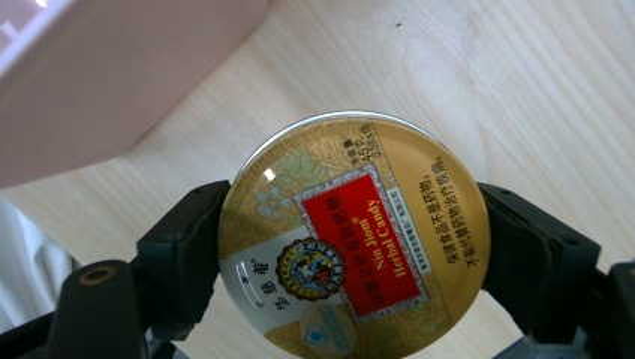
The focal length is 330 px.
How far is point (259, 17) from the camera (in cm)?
18.0
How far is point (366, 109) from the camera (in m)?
0.199
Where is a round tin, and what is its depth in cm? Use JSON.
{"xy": [354, 232], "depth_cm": 7.1}
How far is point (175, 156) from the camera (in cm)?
20.5
